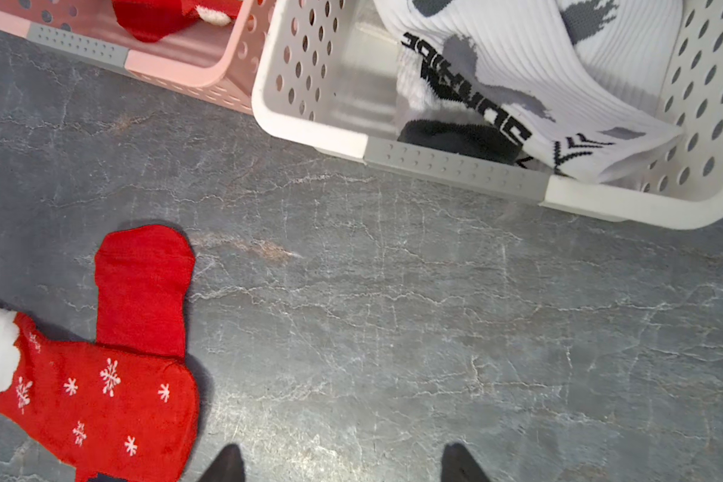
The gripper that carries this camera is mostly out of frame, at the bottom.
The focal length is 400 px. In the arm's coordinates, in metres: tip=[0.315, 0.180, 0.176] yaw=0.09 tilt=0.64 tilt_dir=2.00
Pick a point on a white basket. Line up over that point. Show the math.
White basket: pixel (326, 71)
Going straight down, the gripper lands at: (403, 364)
Gap right in the image ~ -0.045 m
Gap up in the image ~ 0.175 m
Image right, in the arm's axes = (cos(yaw), sin(yaw)) = (cos(0.09), sin(0.09)) = (0.996, 0.090)
Image up, in the arm's axes = (-sin(yaw), cos(yaw)) = (-0.090, 0.996)
Move = gap right * image right + gap up * image up = -0.045 * (0.996, 0.090) + 0.175 * (-0.090, 0.996) = (-0.061, 0.170) m
Goal = tip + move = (0.315, 0.180) + (-0.061, 0.170) = (0.254, 0.350) m
Length of the move = sqrt((-0.061)**2 + 0.170**2) = 0.181 m
Already lined up (within 0.02 m)? 0.181 >= 0.02, so no
